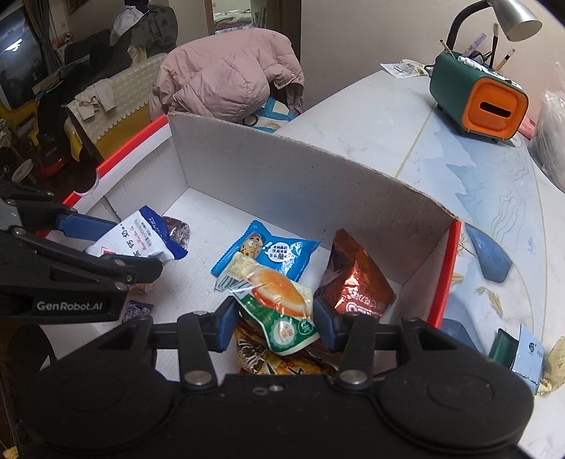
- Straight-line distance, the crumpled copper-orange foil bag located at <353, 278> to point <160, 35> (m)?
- Approx. 1.82 m.
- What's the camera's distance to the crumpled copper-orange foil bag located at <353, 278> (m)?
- Approx. 0.17 m.
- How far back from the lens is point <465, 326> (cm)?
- Approx. 21 cm.
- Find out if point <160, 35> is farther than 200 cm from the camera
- No.
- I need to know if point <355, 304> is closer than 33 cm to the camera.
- Yes.
